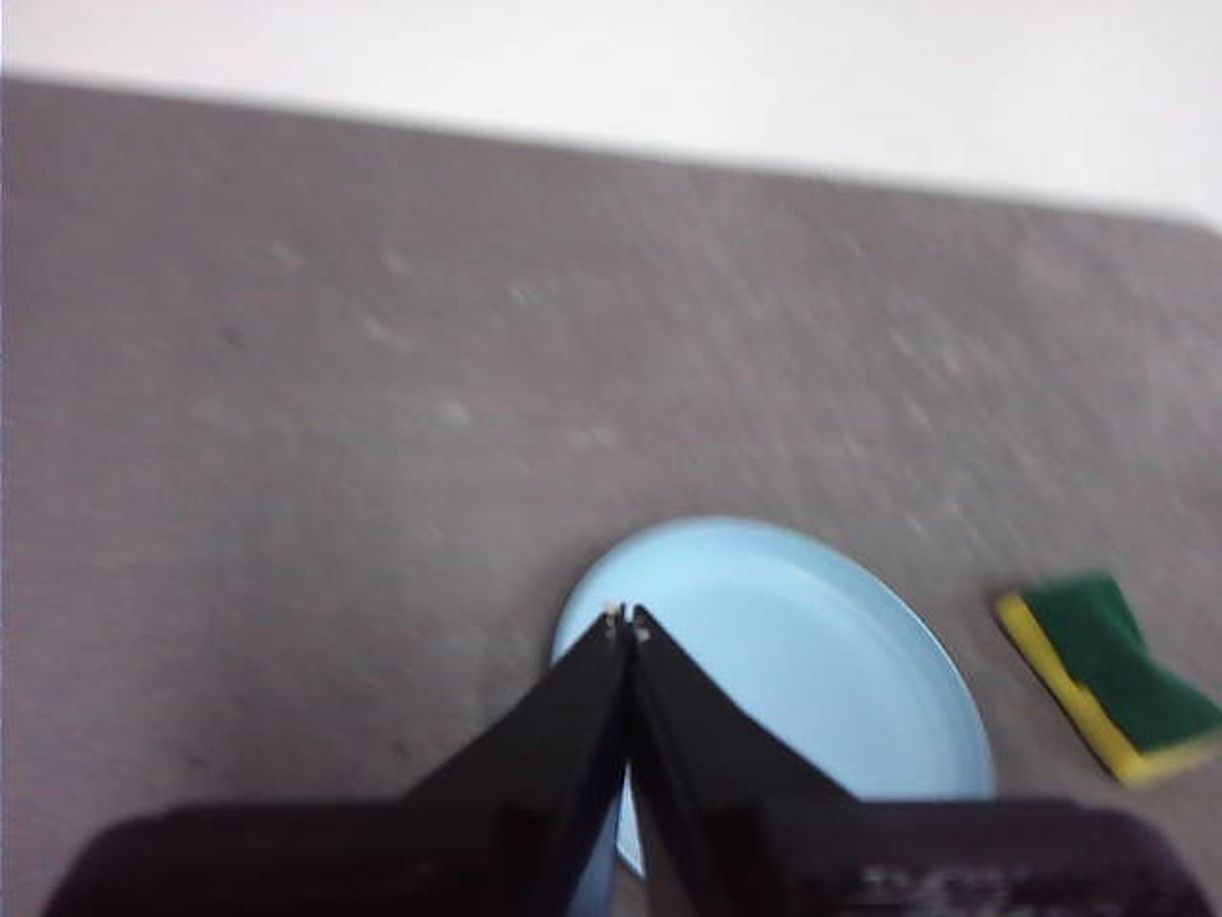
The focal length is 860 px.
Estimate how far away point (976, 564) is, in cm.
52.3
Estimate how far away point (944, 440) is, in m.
0.599
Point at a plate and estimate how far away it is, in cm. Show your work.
Location: (791, 625)
Endpoints: (597, 561), (986, 734)
Size in the image = √((986 - 597)² + (734 - 561)²) = 426 px
Real size ≈ 20.1 cm
Distance from the camera = focal length × real size / size in the image = 860 × 20.1 / 426 = 40.6 cm
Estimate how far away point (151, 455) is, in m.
0.415
